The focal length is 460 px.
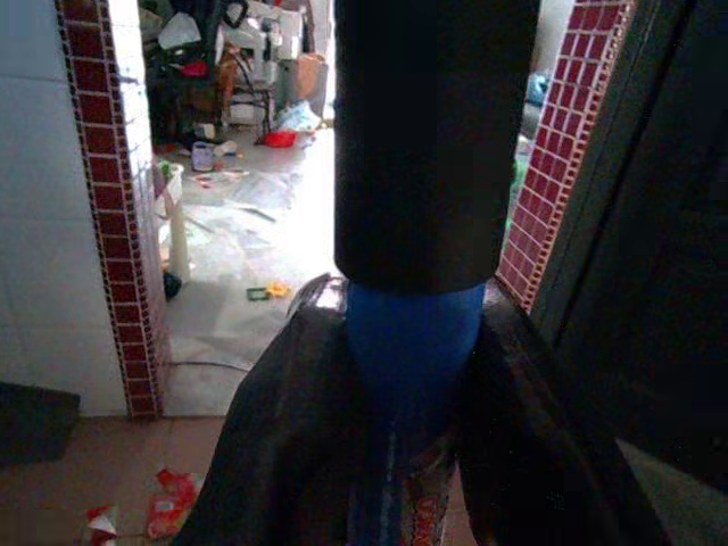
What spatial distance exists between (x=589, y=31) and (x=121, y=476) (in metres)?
1.339

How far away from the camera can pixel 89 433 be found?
1.029m

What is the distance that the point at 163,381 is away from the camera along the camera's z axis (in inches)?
43.50

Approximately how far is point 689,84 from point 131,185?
1.073 meters

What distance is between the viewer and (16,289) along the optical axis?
897 mm

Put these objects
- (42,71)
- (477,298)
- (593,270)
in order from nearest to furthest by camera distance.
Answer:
(477,298) → (42,71) → (593,270)

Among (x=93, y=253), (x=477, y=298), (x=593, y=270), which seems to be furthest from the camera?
(x=593, y=270)

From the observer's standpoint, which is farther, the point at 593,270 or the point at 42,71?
the point at 593,270

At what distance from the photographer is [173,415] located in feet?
3.605

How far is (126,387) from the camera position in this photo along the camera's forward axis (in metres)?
1.031

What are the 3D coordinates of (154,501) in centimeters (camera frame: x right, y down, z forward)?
(-41.6, 46.5, 90.8)

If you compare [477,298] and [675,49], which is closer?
[477,298]

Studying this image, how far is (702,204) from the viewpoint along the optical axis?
0.941m

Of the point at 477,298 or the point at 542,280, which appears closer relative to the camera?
the point at 477,298

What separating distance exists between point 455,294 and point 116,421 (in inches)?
47.95

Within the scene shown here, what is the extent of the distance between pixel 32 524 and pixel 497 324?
1.117 metres

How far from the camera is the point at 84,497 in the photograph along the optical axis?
907mm

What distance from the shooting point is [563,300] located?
1164 mm

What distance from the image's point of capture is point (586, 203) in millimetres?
1048

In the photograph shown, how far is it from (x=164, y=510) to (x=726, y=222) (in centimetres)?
125.6

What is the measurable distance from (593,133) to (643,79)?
129 millimetres

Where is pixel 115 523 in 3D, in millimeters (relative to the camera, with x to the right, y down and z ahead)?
(-471, 488, 869)

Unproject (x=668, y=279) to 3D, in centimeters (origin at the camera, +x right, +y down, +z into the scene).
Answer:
(67.5, 2.8, 101.5)
